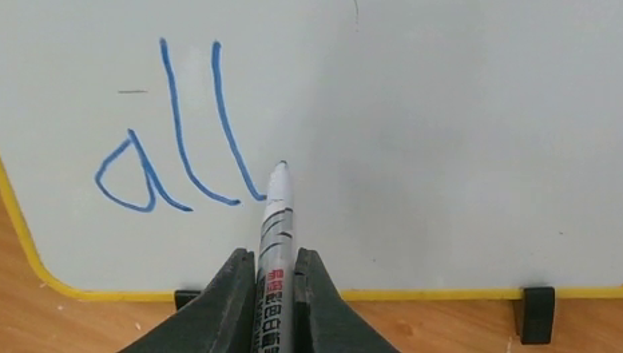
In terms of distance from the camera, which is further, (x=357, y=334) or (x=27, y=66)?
(x=27, y=66)

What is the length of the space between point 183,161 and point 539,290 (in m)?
0.16

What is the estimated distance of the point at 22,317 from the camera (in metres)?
0.32

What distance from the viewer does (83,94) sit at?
22.8 centimetres

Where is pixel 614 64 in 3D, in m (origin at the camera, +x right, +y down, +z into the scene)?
(0.105, -0.039, 0.200)

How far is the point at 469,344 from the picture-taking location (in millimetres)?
279

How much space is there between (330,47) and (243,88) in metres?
0.04

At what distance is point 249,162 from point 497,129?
98 mm

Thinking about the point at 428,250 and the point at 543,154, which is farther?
the point at 428,250

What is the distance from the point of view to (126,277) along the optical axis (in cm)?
27.6

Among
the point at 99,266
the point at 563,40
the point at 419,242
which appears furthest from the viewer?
the point at 99,266

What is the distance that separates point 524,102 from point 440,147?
0.113 ft

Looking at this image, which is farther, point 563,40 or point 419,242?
point 419,242

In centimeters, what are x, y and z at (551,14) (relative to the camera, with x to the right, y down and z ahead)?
(8.0, -5.4, 19.4)

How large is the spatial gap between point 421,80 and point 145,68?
104 mm

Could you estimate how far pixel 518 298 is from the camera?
258 millimetres

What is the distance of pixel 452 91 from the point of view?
211 millimetres

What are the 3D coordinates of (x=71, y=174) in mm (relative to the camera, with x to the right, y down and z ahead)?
(-105, -1, 248)

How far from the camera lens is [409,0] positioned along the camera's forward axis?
197mm

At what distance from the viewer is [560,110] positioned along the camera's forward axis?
0.21m

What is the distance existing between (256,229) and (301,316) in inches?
6.09

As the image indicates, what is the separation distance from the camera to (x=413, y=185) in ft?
0.77

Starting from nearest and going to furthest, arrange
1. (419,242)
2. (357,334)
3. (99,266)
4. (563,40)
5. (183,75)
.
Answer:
(357,334) < (563,40) < (183,75) < (419,242) < (99,266)
